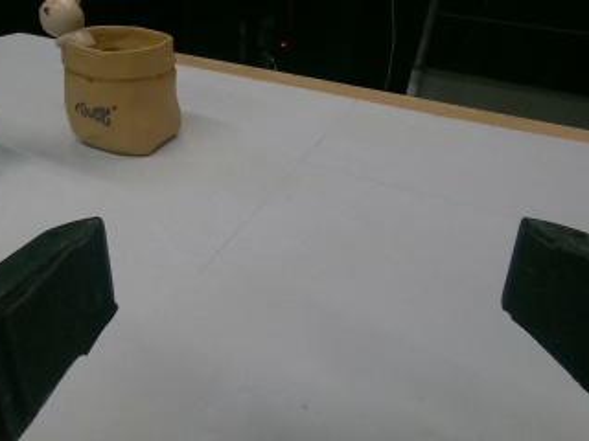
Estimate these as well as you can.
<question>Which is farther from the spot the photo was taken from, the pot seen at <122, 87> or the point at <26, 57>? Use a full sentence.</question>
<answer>Comparing the pot seen at <122, 87> with the point at <26, 57>, the object at greater depth is the point at <26, 57>.</answer>
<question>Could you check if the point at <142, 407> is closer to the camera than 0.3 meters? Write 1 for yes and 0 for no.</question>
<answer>1</answer>
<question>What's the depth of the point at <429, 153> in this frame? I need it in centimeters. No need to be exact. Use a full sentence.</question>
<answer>Along the camera's viewing axis, the point at <429, 153> is 32 centimeters out.</answer>
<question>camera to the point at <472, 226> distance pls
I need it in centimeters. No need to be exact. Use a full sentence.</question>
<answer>The distance between the lens and the point at <472, 226> is 25 centimeters.</answer>
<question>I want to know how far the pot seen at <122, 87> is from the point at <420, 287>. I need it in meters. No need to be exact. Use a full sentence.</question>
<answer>The Euclidean distance from the pot seen at <122, 87> to the point at <420, 287> measures 0.23 meters.</answer>
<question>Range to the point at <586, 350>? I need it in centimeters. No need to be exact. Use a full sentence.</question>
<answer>The point at <586, 350> is at a depth of 7 centimeters.</answer>
